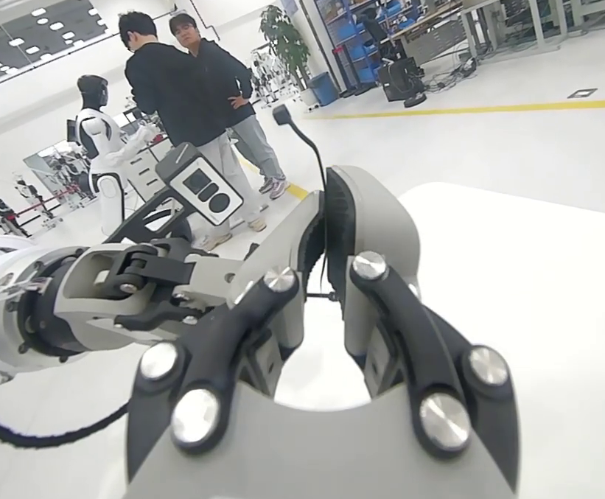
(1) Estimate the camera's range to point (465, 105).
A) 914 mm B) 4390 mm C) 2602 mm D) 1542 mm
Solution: C
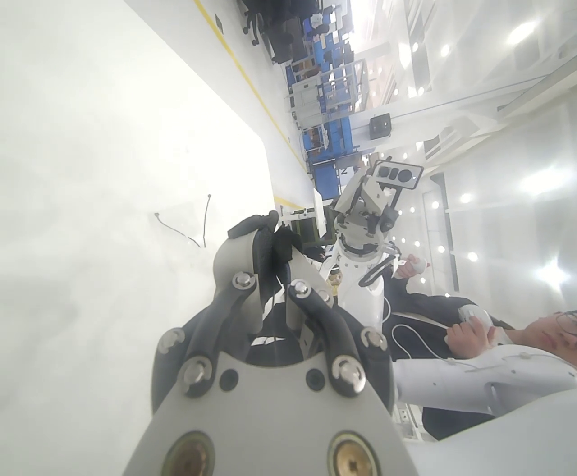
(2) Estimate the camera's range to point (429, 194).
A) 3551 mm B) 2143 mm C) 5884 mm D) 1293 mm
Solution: C
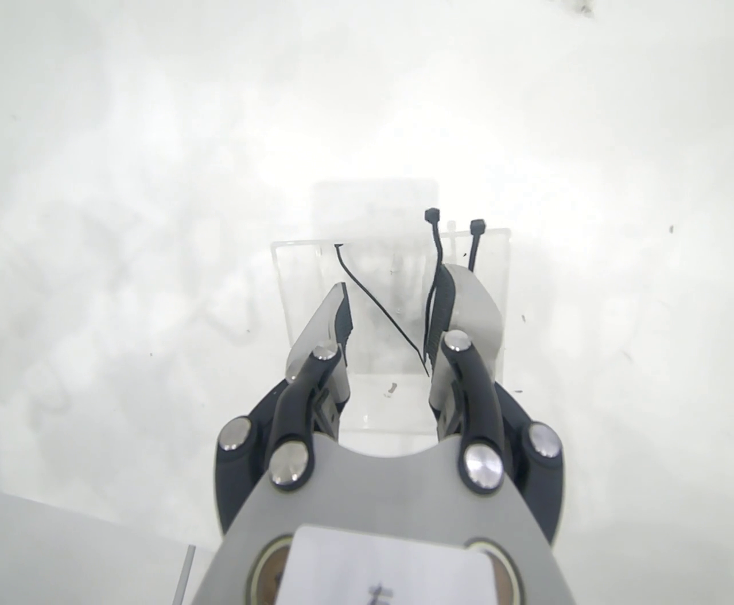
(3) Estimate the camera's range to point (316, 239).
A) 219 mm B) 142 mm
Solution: B
